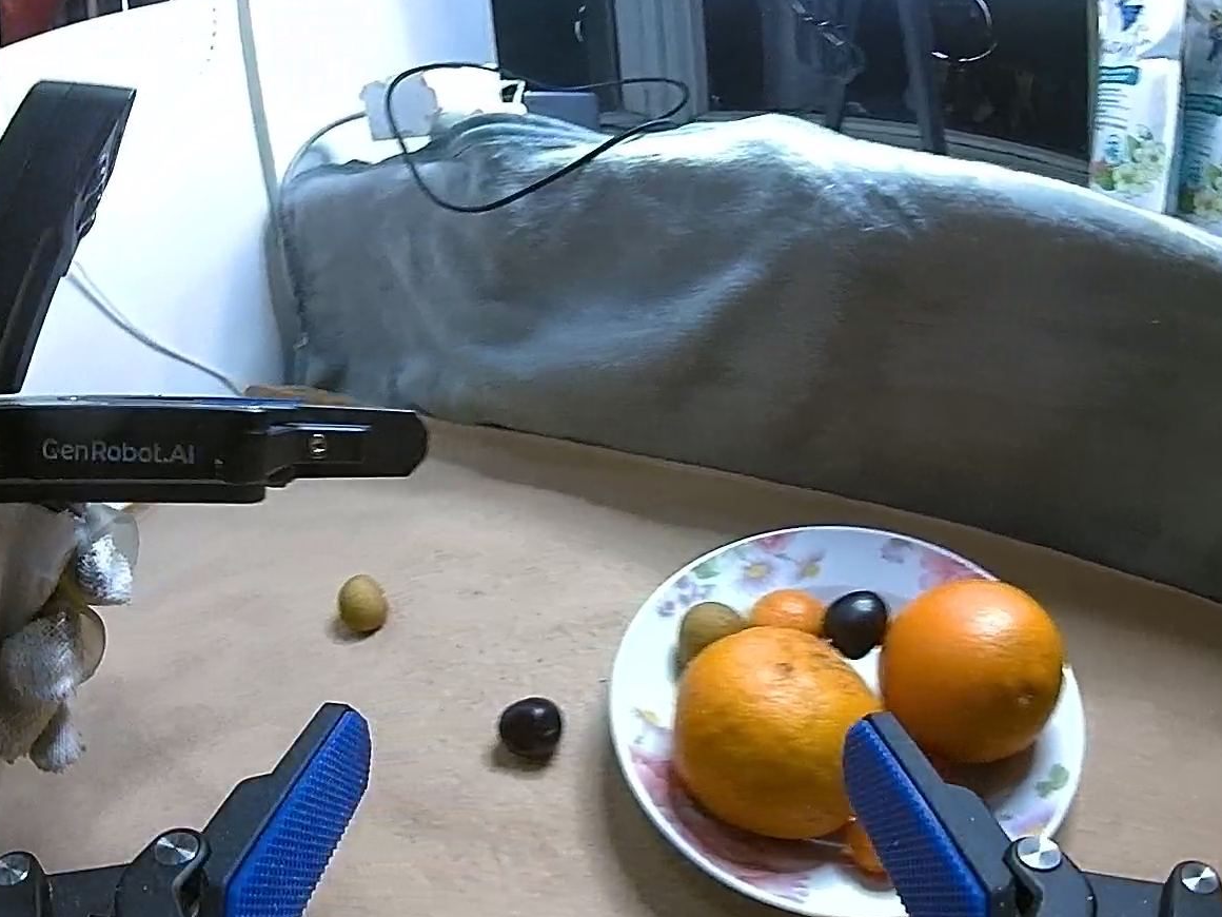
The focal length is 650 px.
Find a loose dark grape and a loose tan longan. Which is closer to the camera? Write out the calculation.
Loose dark grape: pixel (531, 725), depth ≈ 23.1 cm
Loose tan longan: pixel (362, 604), depth ≈ 29.7 cm
Compare the depths: 23.1 < 29.7
Closer to the camera: loose dark grape
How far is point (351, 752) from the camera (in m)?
0.107
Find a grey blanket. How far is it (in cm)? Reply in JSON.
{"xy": [808, 296], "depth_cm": 26.3}
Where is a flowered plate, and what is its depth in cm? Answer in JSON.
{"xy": [634, 676], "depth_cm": 23.4}
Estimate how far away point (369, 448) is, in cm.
16.6
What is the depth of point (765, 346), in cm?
28.5
